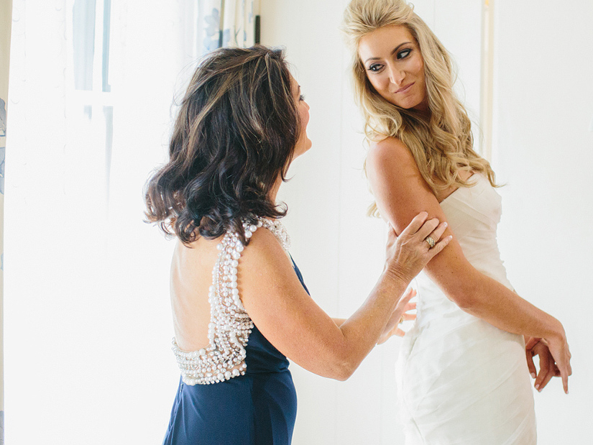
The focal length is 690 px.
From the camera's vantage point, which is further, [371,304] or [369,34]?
[369,34]

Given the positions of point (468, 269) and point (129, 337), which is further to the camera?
point (129, 337)

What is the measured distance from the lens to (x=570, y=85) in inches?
94.5

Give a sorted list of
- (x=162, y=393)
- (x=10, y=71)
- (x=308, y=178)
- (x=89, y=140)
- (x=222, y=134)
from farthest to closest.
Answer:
(x=308, y=178) > (x=162, y=393) > (x=89, y=140) > (x=10, y=71) > (x=222, y=134)

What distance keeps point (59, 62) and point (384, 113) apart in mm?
768

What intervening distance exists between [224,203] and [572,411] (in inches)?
72.9

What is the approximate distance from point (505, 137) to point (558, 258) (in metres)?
0.47

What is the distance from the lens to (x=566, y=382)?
1681mm

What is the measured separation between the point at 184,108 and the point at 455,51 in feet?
5.08

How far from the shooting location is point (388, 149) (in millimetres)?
1551

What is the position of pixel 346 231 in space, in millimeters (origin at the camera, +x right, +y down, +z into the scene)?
(192, 35, 2667)

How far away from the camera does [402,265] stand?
1.33m

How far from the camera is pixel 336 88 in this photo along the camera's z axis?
2622mm

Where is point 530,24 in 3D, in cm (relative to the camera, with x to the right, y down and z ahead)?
(84, -71, 242)

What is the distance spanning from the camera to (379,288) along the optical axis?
131 centimetres

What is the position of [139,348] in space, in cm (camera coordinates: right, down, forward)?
(-45, 36, 204)

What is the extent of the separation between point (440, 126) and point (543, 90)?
0.95 metres

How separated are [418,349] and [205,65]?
838mm

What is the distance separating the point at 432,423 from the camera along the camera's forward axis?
5.15ft

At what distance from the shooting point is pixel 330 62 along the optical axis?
2620 millimetres

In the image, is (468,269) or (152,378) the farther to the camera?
(152,378)

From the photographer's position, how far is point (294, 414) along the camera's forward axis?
4.55ft

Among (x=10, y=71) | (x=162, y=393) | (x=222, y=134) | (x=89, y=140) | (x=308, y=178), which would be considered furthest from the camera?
(x=308, y=178)
